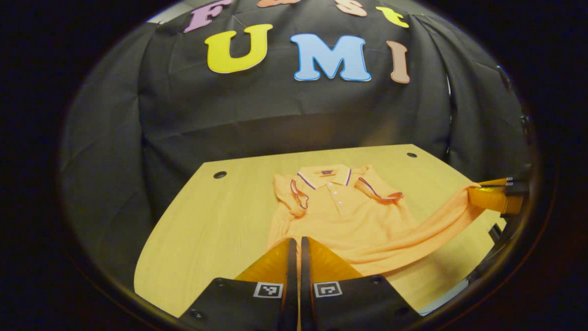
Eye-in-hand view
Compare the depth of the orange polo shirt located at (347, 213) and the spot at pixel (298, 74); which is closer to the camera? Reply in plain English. Of the orange polo shirt located at (347, 213) and the spot at pixel (298, 74), the shallower in depth is the orange polo shirt located at (347, 213).
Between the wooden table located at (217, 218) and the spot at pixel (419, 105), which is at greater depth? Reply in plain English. Of the wooden table located at (217, 218) and the spot at pixel (419, 105), the one farther from the camera is the spot at pixel (419, 105).
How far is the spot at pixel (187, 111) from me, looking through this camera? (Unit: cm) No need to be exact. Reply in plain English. The depth of the spot at pixel (187, 111) is 68cm.
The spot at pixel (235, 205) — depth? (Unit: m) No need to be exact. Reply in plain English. The z-distance from the camera to the spot at pixel (235, 205) is 0.43m.
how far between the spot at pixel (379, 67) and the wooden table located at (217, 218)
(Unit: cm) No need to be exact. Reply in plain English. As the crow flies, the spot at pixel (379, 67) to the wooden table located at (217, 218) is 104cm.
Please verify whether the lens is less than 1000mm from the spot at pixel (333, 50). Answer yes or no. yes
